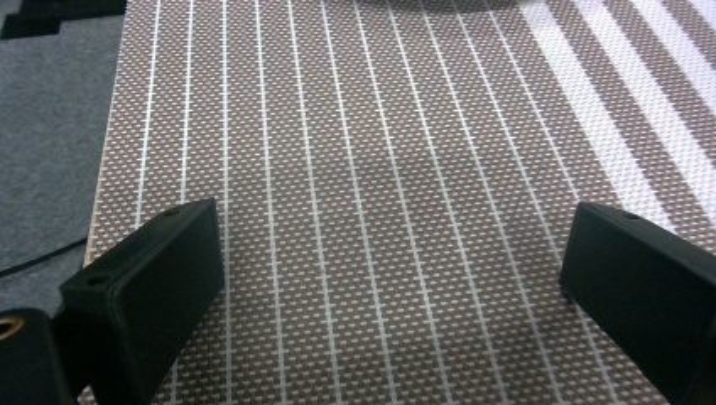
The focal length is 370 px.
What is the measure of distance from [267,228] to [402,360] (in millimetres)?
50

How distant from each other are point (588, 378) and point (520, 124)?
75 mm

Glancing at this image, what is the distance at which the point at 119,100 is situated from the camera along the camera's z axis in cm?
12.4

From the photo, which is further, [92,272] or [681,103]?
[681,103]

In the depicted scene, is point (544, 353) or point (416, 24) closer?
point (544, 353)

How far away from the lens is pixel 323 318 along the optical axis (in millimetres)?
94

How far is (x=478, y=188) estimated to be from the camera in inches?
4.31

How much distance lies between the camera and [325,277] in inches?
3.86

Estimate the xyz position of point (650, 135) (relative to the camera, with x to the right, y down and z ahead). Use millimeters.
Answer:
(95, -22, 117)

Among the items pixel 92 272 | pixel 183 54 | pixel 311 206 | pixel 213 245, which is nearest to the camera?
pixel 92 272

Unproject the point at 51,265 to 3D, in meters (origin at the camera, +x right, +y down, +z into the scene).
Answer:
(-0.537, 0.110, 0.636)

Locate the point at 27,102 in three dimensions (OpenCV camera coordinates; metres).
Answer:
(-0.709, -0.217, 0.781)

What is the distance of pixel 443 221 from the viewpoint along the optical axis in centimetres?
10.5

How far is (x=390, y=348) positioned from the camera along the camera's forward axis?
0.09 metres

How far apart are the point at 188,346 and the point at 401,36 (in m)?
0.12

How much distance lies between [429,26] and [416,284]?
0.324ft

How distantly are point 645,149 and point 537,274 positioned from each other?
0.192ft

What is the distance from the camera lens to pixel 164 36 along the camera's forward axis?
137 mm

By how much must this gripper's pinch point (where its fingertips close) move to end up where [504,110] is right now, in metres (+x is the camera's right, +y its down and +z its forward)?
(0.039, -0.038, 0.008)

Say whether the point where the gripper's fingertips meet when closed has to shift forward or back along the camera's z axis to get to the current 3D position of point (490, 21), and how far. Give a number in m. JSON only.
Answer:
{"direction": "forward", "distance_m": 0.026}

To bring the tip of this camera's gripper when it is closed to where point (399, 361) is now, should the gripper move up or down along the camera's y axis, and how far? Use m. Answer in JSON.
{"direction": "down", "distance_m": 0.031}

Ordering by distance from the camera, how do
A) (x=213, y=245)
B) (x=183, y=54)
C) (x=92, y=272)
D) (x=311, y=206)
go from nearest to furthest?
(x=92, y=272) < (x=213, y=245) < (x=311, y=206) < (x=183, y=54)

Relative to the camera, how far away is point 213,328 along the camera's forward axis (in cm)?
9.3

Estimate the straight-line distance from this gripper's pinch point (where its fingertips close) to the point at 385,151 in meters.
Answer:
0.02

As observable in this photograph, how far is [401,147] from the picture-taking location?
11.5 cm

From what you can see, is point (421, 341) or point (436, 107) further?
point (436, 107)

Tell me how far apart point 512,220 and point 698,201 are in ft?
0.18
